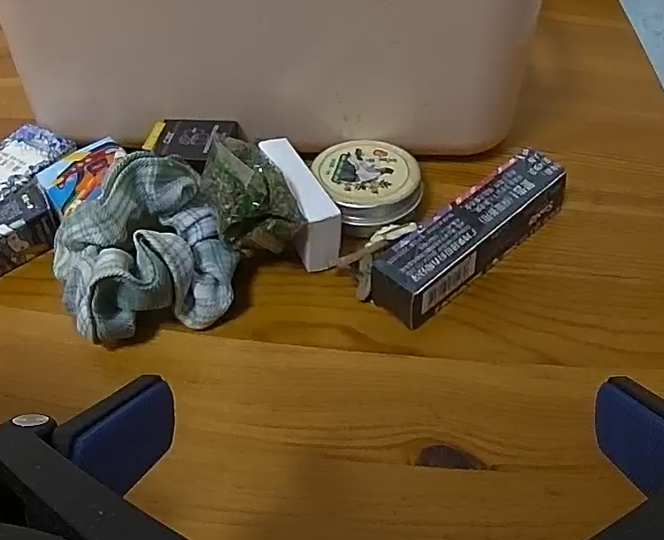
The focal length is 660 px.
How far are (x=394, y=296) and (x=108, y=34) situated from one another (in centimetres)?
18.3

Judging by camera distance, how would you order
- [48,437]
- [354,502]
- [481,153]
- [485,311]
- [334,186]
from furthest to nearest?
[481,153], [334,186], [485,311], [354,502], [48,437]

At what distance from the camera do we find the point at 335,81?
30.6 centimetres

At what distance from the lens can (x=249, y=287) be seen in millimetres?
292

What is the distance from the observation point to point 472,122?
1.063ft

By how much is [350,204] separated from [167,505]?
0.495 feet

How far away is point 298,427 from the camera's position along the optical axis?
24.4cm

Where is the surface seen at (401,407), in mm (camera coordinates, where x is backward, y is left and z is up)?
(-248, -26, -53)

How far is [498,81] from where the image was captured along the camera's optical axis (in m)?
0.31

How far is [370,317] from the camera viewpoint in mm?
278

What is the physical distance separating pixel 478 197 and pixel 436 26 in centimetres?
8.0

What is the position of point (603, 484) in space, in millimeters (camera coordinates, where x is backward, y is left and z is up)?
(-220, -98, -81)

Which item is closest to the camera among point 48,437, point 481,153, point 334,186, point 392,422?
point 48,437

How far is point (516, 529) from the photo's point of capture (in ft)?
0.69

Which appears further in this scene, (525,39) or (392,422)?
(525,39)

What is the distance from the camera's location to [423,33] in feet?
0.92

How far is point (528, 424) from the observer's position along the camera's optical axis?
24.1cm

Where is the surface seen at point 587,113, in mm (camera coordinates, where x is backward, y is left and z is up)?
(-379, -157, 96)

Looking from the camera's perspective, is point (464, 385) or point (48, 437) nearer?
point (48, 437)

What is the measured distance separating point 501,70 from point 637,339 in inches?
5.64

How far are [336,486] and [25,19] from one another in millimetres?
263

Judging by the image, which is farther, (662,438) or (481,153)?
(481,153)

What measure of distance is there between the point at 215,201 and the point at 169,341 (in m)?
0.06
